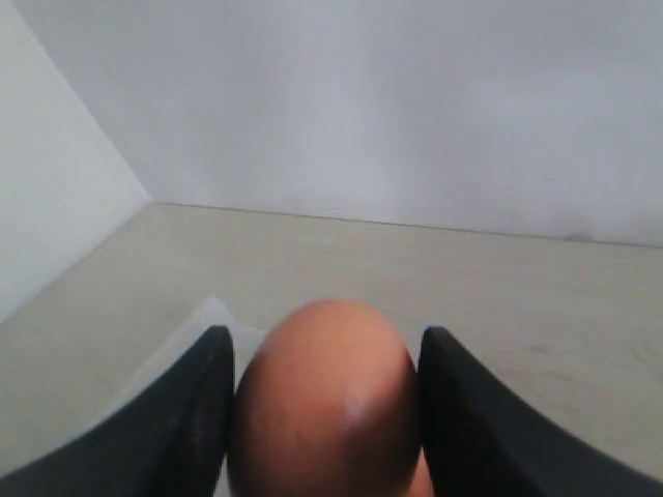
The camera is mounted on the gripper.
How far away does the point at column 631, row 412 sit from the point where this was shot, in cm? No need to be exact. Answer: About 31 cm.
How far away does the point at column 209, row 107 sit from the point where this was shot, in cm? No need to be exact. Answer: About 66 cm.
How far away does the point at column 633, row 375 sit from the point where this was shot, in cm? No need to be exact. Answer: About 33 cm.
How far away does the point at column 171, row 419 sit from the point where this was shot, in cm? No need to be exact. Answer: About 8 cm.
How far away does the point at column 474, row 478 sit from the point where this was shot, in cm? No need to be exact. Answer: About 8 cm.
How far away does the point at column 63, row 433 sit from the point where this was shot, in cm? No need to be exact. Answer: About 55 cm.
